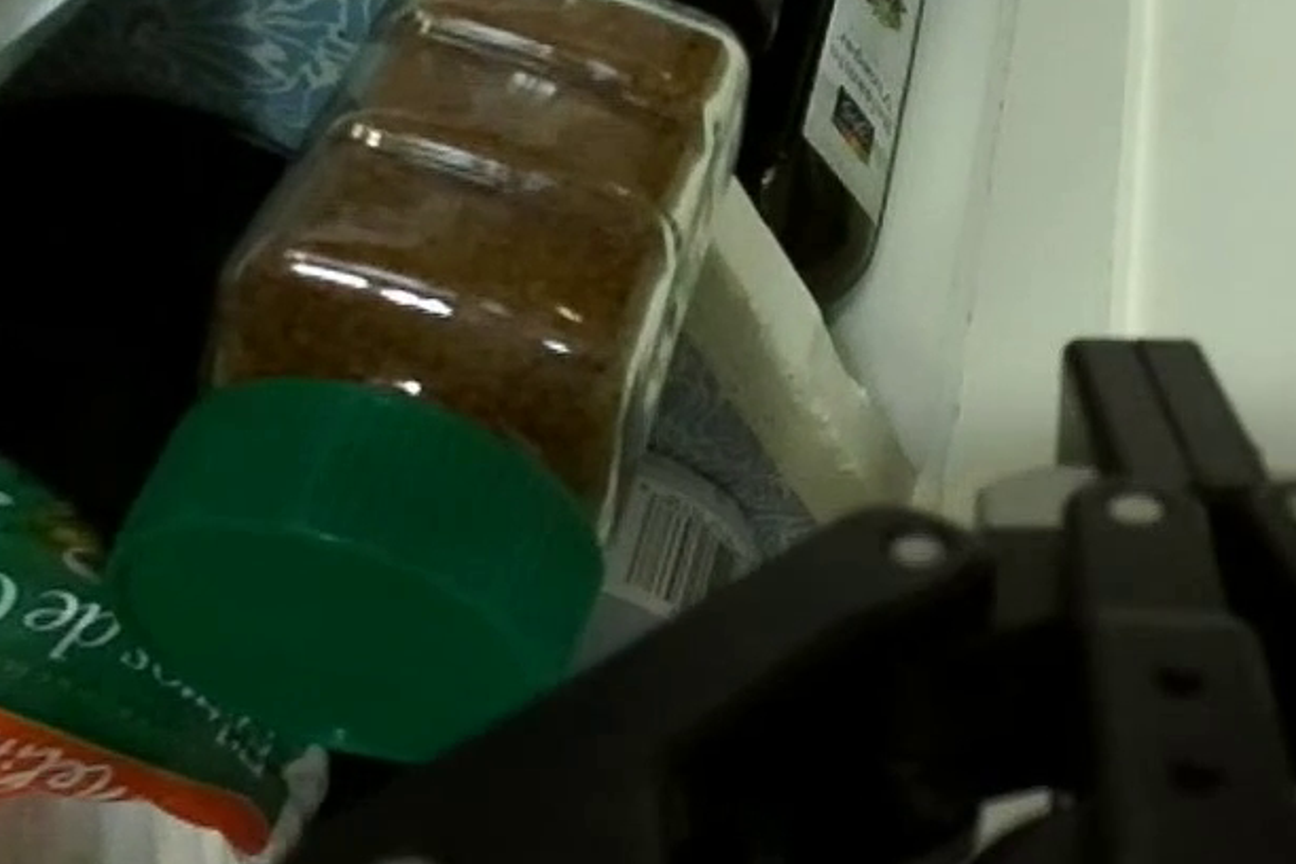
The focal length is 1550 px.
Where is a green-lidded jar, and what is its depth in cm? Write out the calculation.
Location: (363, 534)
Opposite edges: (228, 268), (646, 432)
Span in pixels = √((646 - 228)² + (432 - 268)²) = 449 px
Physical span ≈ 6.2 cm
Depth = focal length · physical span / span in pixels = 1550 · 6.2 / 449 = 21.4 cm
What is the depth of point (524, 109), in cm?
23.8
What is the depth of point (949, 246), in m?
0.481
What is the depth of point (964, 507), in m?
0.357
